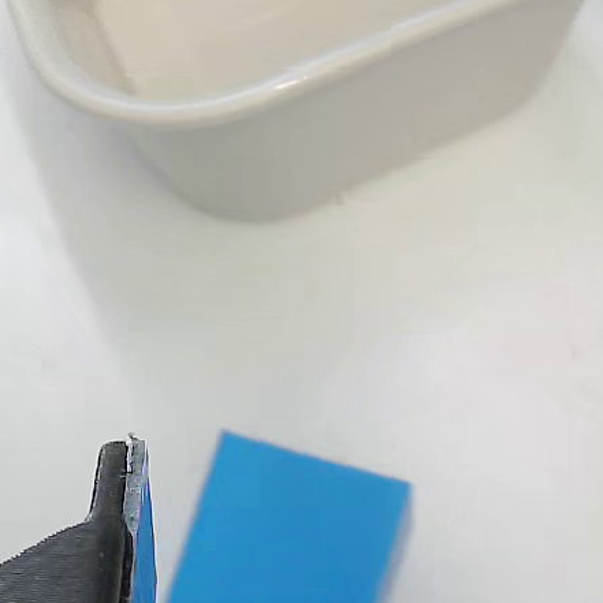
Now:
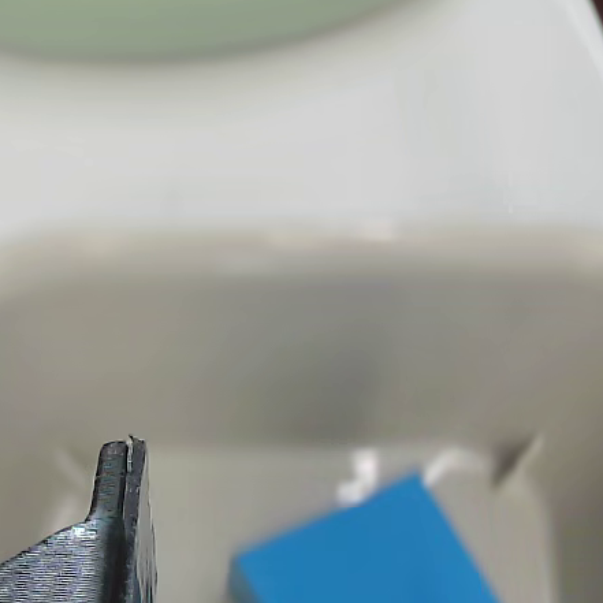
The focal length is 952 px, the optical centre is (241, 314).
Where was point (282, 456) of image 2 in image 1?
out of view
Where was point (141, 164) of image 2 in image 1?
out of view
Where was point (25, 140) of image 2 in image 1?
out of view
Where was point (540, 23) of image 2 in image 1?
out of view
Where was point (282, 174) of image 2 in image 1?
out of view
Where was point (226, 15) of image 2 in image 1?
out of view
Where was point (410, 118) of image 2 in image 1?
out of view
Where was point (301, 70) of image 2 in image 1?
out of view
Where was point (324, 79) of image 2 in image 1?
out of view
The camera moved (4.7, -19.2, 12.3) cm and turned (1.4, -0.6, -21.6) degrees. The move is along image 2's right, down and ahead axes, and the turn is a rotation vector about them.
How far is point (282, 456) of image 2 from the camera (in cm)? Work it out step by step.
Same point in image 1: out of view, so can't triangulate
Estimated depth ≈ 25.8 cm
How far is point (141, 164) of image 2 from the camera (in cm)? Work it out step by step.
Same point in image 1: out of view, so can't triangulate
Estimated depth ≈ 30.1 cm
